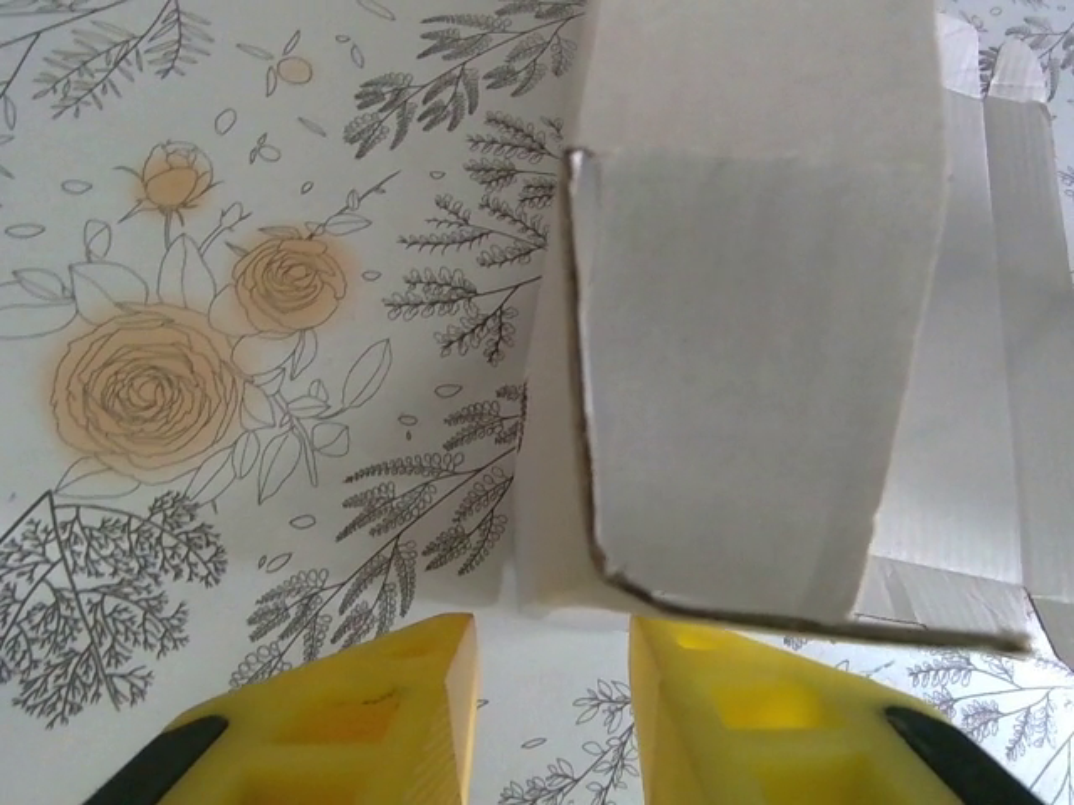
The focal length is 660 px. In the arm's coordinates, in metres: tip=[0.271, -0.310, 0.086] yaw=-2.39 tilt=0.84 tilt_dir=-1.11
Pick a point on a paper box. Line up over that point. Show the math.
Paper box: pixel (740, 457)
Where the gripper would land: (555, 642)
Gap right in the image ~ -0.001 m
Gap up in the image ~ 0.015 m
Image right, in the arm's axes = (cos(yaw), sin(yaw)) = (cos(-2.39), sin(-2.39)) = (-0.731, -0.683)
Image up, in the arm's axes = (-sin(yaw), cos(yaw)) = (0.683, -0.731)
Move = gap right * image right + gap up * image up = -0.001 * (-0.731, -0.683) + 0.015 * (0.683, -0.731) = (0.011, -0.010) m
New position = tip + move = (0.271, -0.310) + (0.011, -0.010) = (0.282, -0.320) m
Distance to move = sqrt(0.011**2 + (-0.010)**2) = 0.015 m
Lined up before the move (within 0.02 m)? 0.015 < 0.02, so yes
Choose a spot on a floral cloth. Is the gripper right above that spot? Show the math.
Floral cloth: pixel (277, 217)
Where the gripper would land: (555, 642)
Gap right in the image ~ -0.054 m
Gap up in the image ~ 0.104 m
Image right, in the arm's axes = (cos(yaw), sin(yaw)) = (cos(-2.39), sin(-2.39)) = (-0.731, -0.683)
Image up, in the arm's axes = (-sin(yaw), cos(yaw)) = (0.683, -0.731)
Move = gap right * image right + gap up * image up = -0.054 * (-0.731, -0.683) + 0.104 * (0.683, -0.731) = (0.111, -0.039) m
New position = tip + move = (0.271, -0.310) + (0.111, -0.039) = (0.382, -0.349) m
Distance to move = sqrt(0.111**2 + (-0.039)**2) = 0.118 m
Lined up (within 0.02 m)? 0.118 >= 0.02, so no
